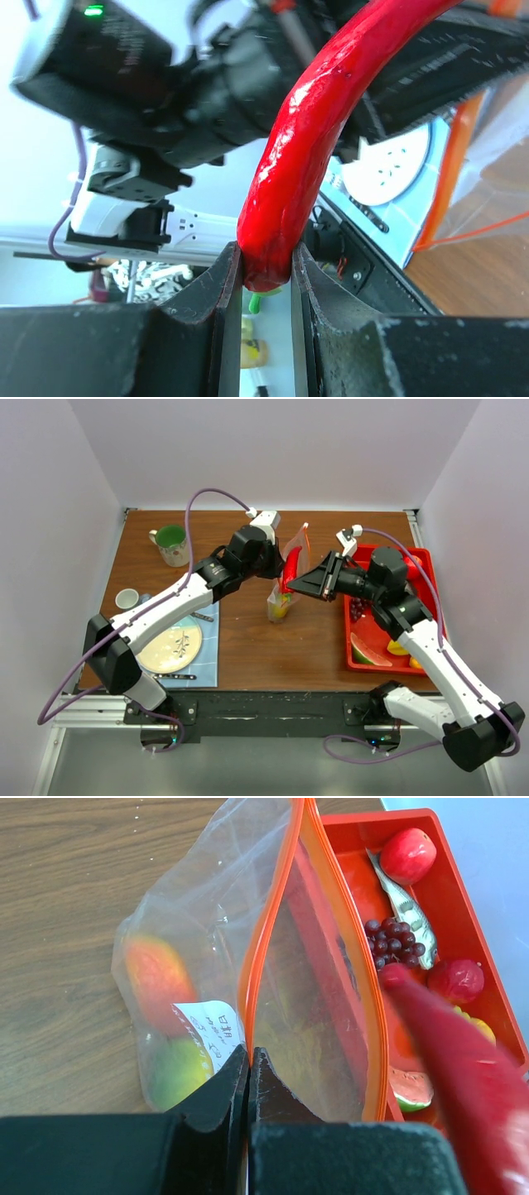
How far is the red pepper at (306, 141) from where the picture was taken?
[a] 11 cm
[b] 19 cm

a

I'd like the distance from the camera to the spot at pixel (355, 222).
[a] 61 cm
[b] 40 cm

a

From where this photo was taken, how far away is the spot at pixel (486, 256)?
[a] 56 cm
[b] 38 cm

b

